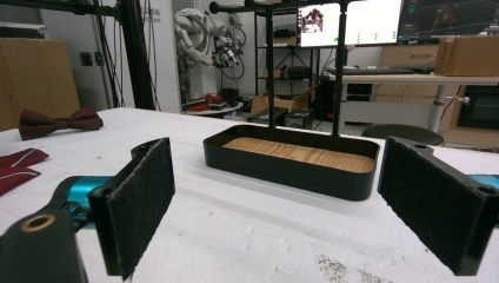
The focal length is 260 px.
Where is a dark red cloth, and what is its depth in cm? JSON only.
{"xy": [39, 125], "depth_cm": 44.5}
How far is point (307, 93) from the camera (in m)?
2.684
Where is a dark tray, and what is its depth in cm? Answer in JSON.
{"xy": [344, 182], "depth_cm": 23.5}
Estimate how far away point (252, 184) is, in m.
0.273
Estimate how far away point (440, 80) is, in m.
1.181
